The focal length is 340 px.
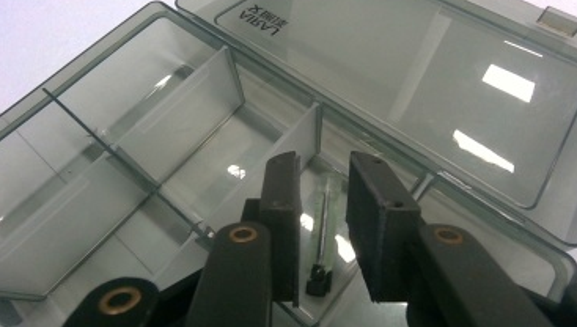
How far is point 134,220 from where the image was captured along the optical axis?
0.508 feet

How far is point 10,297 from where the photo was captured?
0.413 ft

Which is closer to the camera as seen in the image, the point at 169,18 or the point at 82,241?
the point at 82,241

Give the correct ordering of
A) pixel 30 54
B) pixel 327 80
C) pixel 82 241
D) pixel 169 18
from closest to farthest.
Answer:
pixel 82 241 → pixel 169 18 → pixel 327 80 → pixel 30 54

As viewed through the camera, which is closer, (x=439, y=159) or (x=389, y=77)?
(x=439, y=159)

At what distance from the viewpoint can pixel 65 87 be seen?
5.56 inches

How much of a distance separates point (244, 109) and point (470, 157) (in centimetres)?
11.3

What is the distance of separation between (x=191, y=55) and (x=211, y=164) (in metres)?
0.069

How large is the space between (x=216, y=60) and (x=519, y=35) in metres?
0.169

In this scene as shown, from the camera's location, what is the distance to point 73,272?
146 millimetres

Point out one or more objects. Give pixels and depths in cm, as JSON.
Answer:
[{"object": "box", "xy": [154, 181], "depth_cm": 15.5}]

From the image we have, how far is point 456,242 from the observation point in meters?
0.066

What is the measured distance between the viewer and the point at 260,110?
0.582ft

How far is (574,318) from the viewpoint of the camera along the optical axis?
0.170ft

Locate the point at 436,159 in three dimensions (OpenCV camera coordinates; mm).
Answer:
(69, -2, 159)

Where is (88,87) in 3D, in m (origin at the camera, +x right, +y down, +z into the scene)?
(-0.088, -0.033, 0.150)

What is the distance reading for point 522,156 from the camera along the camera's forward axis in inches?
6.21

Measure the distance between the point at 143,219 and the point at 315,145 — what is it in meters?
0.085
